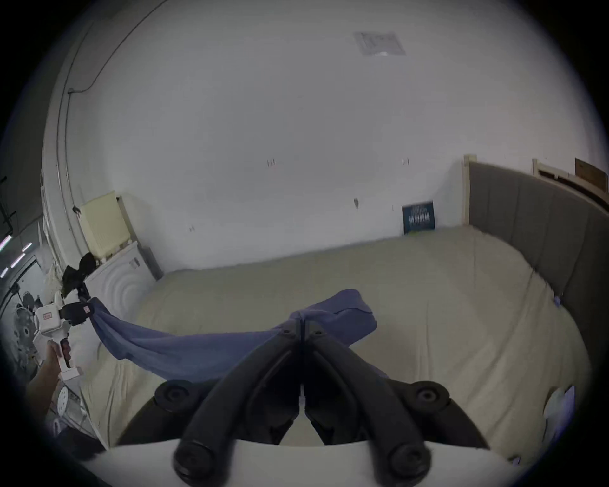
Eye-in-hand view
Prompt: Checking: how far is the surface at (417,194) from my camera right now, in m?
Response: 0.745 m

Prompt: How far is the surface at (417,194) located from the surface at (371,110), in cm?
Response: 44.9 cm

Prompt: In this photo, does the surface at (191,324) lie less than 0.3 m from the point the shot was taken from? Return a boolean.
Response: false

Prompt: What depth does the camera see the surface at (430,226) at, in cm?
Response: 78.3 cm

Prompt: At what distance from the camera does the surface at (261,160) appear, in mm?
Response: 775 mm

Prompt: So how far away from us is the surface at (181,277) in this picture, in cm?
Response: 100.2 cm

